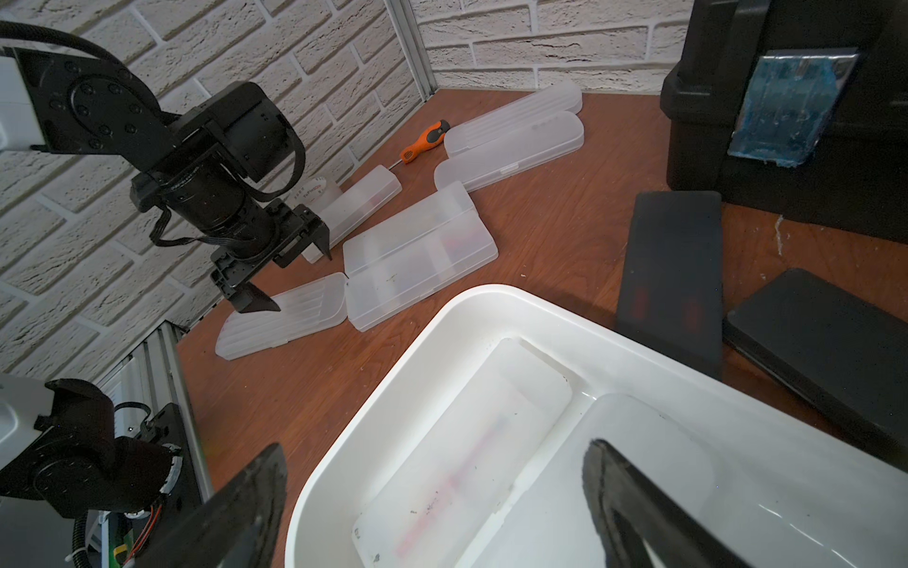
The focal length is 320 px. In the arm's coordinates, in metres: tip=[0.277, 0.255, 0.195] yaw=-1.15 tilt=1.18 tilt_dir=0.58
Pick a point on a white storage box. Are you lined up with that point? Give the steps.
White storage box: pixel (397, 373)
Going straight down, the gripper lands at: (526, 519)
Gap right in the picture ≈ -0.080 m
Gap up in the picture ≈ 0.087 m
Picture right, in the arm's axes = (cos(yaw), sin(yaw)) = (cos(-1.15), sin(-1.15)) = (0.408, -0.913)
Picture up, in the arm's axes = (-sin(yaw), cos(yaw)) = (0.913, 0.408)
Move = gap right × picture right + gap up × picture up = -0.080 × (0.408, -0.913) + 0.087 × (0.913, 0.408) = (0.047, 0.109) m
Target = tip + move = (0.277, 0.255) + (0.047, 0.109) = (0.324, 0.364) m
Distance to move = √(0.047² + 0.109²) = 0.119 m
Lined up (within 0.02 m)? 0.119 ≥ 0.02, so no
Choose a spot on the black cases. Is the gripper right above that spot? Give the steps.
Black cases: pixel (668, 276)
Going straight down, the gripper lands at: (526, 519)
Gap right in the picture ≈ 0.148 m
Gap up in the picture ≈ 0.156 m
Picture right, in the arm's axes = (cos(yaw), sin(yaw)) = (cos(-1.15), sin(-1.15)) = (0.408, -0.913)
Picture up, in the arm's axes = (-sin(yaw), cos(yaw)) = (0.913, 0.408)
Move = gap right × picture right + gap up × picture up = 0.148 × (0.408, -0.913) + 0.156 × (0.913, 0.408) = (0.203, -0.071) m
Target = tip + move = (0.277, 0.255) + (0.203, -0.071) = (0.480, 0.184) m
Distance to move = √(0.203² + (-0.071)²) = 0.215 m
Lined up (within 0.02 m)? 0.215 ≥ 0.02, so no
